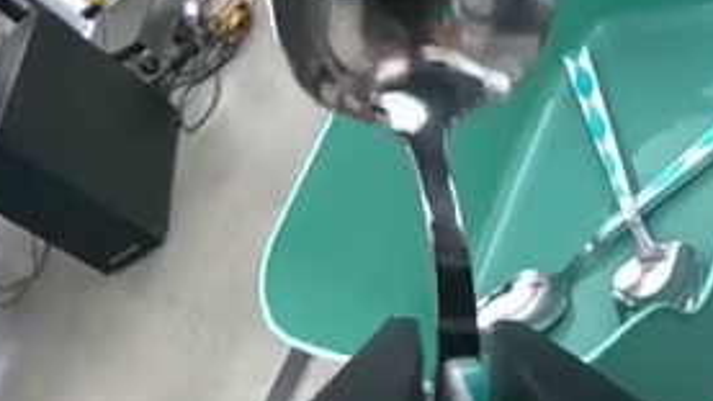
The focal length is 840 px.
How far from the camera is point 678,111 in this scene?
1.344 feet

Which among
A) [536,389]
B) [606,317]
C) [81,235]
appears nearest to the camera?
[536,389]

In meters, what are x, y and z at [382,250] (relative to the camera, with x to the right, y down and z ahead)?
(0.013, 0.025, 0.411)

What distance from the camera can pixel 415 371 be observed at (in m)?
0.087

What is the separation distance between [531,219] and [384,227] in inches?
3.21

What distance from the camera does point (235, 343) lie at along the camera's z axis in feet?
6.456

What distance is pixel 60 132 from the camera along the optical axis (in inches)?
90.70

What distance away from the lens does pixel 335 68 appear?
9.8 cm

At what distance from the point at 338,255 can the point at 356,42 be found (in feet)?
0.983

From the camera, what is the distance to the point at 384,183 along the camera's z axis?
0.417m

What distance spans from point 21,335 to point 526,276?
260.1 cm

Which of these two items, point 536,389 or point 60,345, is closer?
point 536,389

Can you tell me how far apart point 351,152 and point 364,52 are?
0.308m

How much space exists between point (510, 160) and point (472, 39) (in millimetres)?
369

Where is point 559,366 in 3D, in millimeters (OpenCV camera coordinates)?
(22, 18, 89)

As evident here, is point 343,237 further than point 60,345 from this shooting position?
No

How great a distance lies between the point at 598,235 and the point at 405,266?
96 millimetres

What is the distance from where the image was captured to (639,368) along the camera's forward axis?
10.10 inches

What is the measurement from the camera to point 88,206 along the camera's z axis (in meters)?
2.313

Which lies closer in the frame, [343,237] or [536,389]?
[536,389]

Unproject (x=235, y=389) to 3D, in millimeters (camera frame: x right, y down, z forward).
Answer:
(-270, 426, 1880)

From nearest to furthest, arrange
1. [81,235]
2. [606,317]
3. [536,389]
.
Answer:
1. [536,389]
2. [606,317]
3. [81,235]

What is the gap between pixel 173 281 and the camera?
90.41 inches
